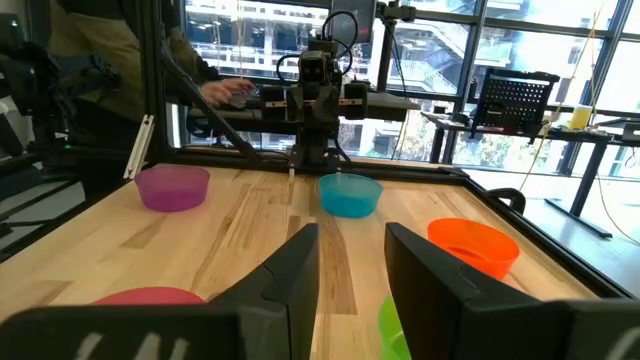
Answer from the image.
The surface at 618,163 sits 3.455 m from the camera.
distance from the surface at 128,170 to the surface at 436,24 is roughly 3.830 m
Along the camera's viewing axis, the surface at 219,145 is 0.868 m out.
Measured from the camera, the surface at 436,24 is 3.640 m away.
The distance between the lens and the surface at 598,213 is 3.150 m.
